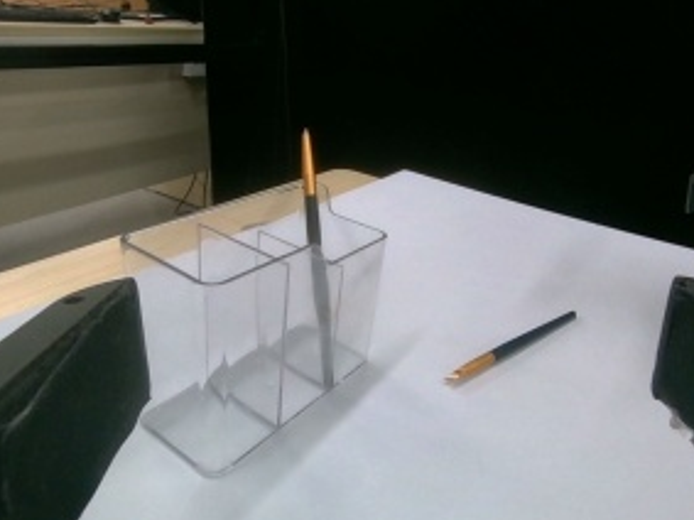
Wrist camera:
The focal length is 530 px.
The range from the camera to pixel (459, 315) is 38.9 centimeters.
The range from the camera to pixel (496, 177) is 133.2 centimeters.
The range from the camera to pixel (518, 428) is 28.9 centimeters.
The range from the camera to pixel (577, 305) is 42.2 centimeters.
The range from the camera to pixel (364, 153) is 154.4 centimeters.
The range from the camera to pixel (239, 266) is 24.1 centimeters.
